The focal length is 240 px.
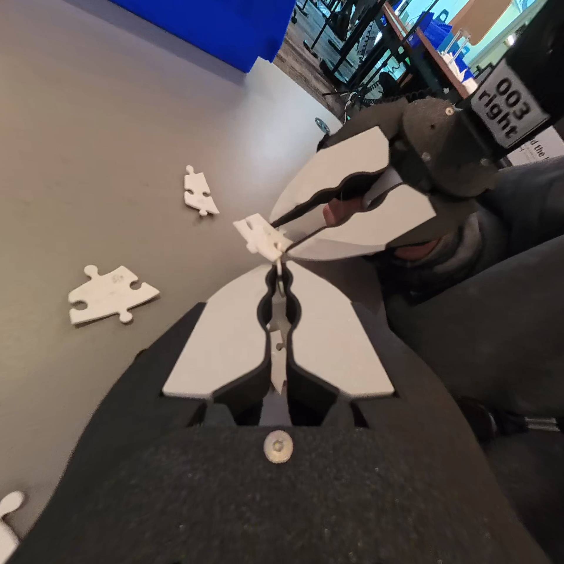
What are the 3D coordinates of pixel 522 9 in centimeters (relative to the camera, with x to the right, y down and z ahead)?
(326.4, -369.9, 321.2)

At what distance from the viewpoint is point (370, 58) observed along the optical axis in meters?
2.678

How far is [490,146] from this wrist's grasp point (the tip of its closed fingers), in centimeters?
15.7

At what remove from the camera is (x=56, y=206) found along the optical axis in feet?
0.427

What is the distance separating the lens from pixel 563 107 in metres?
0.111

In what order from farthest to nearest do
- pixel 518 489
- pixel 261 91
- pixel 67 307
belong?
pixel 261 91
pixel 518 489
pixel 67 307

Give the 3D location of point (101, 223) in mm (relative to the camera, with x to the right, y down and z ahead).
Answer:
(-106, -34, 139)

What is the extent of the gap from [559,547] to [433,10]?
153.11 inches

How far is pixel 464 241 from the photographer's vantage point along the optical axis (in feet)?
0.775

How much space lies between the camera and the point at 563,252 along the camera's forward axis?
199 millimetres

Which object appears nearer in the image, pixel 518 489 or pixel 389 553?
pixel 389 553

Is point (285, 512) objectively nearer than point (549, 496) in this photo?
Yes

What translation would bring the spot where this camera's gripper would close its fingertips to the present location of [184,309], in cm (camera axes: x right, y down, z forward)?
(-6.0, 2.6, 0.4)

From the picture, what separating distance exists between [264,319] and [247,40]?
0.356 meters

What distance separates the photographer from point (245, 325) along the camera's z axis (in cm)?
8.4

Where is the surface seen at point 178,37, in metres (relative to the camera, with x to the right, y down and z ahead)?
(-0.114, -0.270, 0.261)

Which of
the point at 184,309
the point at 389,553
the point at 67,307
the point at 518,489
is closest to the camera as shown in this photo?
the point at 389,553

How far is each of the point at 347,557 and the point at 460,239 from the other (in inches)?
10.88

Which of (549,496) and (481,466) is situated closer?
(481,466)

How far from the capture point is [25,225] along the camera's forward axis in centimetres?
11.9

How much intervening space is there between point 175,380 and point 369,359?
0.057 m

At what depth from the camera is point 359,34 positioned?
2.777m

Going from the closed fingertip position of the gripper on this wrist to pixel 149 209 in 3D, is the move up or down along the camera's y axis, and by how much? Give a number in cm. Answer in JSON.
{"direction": "up", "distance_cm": 4.0}

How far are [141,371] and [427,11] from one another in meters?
3.008

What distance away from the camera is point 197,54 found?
26.9cm

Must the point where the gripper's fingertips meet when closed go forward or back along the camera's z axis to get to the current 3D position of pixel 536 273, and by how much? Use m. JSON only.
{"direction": "forward", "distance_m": 0.063}

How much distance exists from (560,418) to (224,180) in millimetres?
317
